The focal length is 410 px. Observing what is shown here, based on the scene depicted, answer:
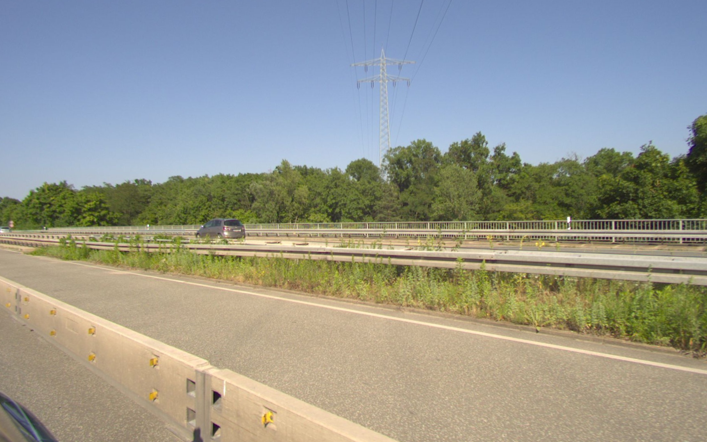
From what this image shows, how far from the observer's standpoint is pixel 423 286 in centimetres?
844

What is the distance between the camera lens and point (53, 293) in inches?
393

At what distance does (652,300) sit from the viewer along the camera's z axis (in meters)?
5.18

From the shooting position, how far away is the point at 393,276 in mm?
8319

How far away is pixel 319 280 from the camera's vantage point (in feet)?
32.9

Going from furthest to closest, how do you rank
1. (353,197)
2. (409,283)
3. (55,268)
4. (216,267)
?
(353,197) > (55,268) > (216,267) > (409,283)

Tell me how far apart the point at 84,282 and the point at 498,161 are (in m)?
77.3

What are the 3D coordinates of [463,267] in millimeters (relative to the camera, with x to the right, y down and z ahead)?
(1993, 819, 7426)

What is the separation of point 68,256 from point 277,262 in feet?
46.7

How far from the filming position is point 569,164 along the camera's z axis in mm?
68826

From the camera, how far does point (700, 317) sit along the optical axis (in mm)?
4471

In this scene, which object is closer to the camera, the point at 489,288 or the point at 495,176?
the point at 489,288

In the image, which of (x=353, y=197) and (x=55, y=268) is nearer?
(x=55, y=268)

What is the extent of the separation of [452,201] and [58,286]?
198ft

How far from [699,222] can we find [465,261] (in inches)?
605

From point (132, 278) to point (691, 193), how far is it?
75.7 feet

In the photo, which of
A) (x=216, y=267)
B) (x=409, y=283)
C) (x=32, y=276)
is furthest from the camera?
(x=32, y=276)

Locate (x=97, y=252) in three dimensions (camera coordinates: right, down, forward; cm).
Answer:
(-1218, 145, 1941)

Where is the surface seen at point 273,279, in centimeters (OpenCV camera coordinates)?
(-191, 135, 974)

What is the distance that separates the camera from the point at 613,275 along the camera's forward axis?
588 centimetres

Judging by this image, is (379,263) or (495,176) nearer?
(379,263)

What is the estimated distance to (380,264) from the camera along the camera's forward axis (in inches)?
332

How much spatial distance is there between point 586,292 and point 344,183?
6495cm
